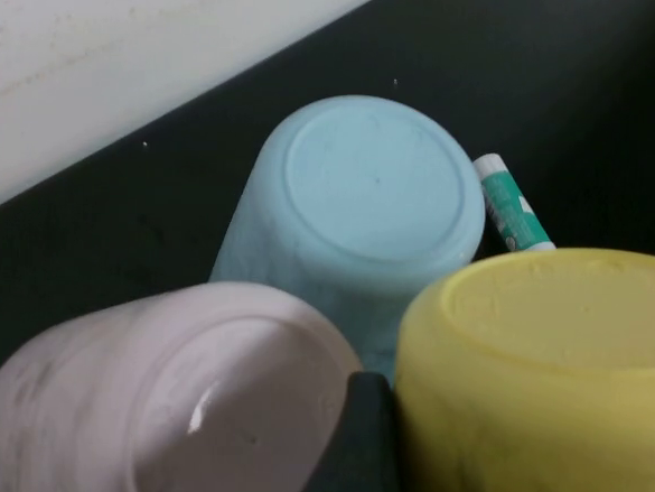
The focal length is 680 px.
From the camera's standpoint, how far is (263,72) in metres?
0.415

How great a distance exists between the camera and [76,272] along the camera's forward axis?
0.303m

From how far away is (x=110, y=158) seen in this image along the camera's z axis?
0.349m

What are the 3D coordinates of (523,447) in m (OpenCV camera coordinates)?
(0.024, 0.025, 0.083)

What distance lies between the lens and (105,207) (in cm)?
32.8

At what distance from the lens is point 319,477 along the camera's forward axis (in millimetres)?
81

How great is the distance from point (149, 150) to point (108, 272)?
0.262ft

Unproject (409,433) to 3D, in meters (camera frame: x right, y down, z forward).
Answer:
(0.012, 0.027, 0.098)

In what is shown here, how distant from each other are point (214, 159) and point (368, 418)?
0.948 feet

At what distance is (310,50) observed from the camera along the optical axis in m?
0.437

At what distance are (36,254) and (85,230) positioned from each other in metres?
0.025

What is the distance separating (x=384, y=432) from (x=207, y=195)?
273 millimetres

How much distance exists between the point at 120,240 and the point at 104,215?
0.016 meters

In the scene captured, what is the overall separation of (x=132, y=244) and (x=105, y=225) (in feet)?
0.052

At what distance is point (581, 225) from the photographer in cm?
43.2

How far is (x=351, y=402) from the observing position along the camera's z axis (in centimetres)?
10.0

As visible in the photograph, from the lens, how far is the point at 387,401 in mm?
102

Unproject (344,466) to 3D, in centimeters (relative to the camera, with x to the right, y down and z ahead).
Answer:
(0.2, 2.7, 8.3)
